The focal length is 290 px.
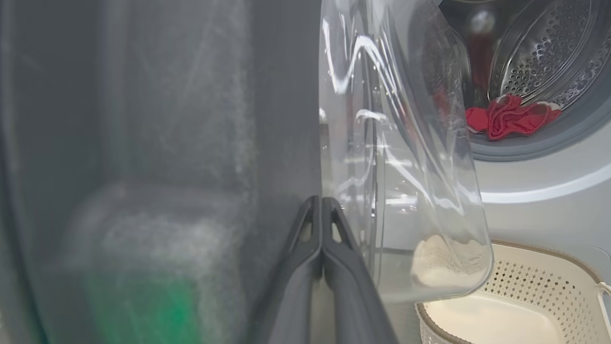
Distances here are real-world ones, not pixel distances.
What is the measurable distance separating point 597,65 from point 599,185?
19.1 cm

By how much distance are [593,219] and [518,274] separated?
0.165 m

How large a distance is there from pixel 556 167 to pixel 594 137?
0.069 m

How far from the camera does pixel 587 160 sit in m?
0.428

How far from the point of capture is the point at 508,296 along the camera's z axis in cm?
56.0

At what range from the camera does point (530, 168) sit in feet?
1.540

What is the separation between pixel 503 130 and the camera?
482 mm

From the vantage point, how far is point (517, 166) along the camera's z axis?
47.7cm

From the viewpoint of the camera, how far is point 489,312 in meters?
0.549

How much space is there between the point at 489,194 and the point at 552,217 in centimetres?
12.0

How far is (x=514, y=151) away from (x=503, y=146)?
2.0cm

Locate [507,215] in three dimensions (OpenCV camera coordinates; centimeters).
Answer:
(38.6, 8.3, 52.3)

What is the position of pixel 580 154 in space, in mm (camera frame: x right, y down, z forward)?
(444, -28, 428)

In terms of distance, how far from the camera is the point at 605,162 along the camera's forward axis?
41.7 centimetres

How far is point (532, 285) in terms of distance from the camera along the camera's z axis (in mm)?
526

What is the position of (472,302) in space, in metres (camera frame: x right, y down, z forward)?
(0.343, 0.270, 0.566)

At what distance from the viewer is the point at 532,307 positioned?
52.5cm
